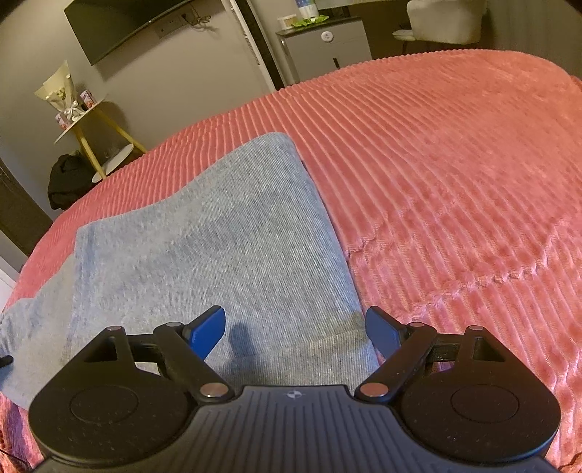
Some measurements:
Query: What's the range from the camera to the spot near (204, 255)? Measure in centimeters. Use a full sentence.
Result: The spot near (204, 255) is at a depth of 23.4cm.
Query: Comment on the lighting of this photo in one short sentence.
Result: The scene is evenly and brightly lit, with no harsh shadows on the bed.
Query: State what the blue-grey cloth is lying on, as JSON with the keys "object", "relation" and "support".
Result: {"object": "blue-grey cloth", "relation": "on", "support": "reddish-pink bedspread"}
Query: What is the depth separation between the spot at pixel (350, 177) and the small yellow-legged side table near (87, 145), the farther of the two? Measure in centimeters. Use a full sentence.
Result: The depth of the small yellow-legged side table near (87, 145) exceeds that of the spot at pixel (350, 177) by 108.6cm.
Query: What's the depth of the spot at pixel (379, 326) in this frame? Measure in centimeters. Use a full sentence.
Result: The distance from the camera to the spot at pixel (379, 326) is 11.2cm.
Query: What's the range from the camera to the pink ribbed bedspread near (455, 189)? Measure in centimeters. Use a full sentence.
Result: In camera coordinates, the pink ribbed bedspread near (455, 189) has a depth of 21.7cm.
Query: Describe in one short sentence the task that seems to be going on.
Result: A two-fingered gripper seems to be handling or folding a piece of fabric on a bed.
